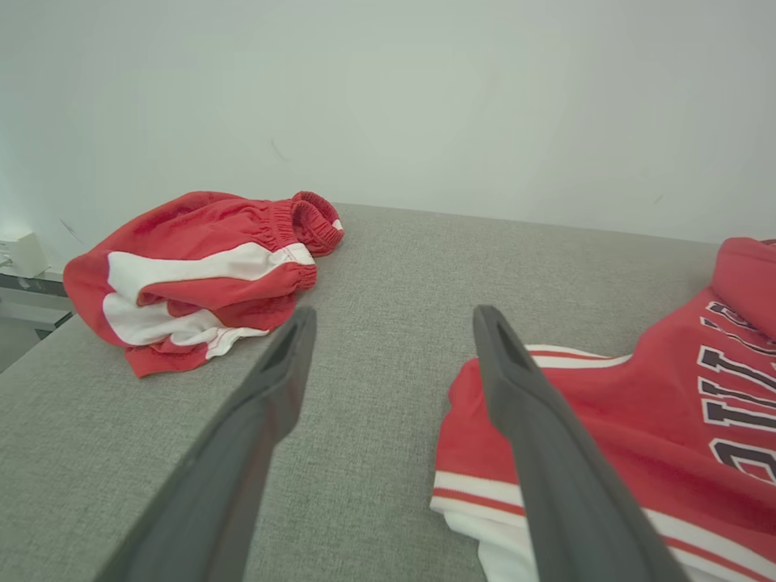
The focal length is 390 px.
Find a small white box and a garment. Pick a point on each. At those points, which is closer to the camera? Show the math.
Small white box: at (14, 245), depth ≈ 72.3 cm
Garment: at (183, 285), depth ≈ 22.2 cm
Compare the depths: 22.2 < 72.3
Closer to the camera: garment
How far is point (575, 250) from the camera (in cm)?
36.9
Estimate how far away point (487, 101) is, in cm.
52.9
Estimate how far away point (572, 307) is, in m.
0.286
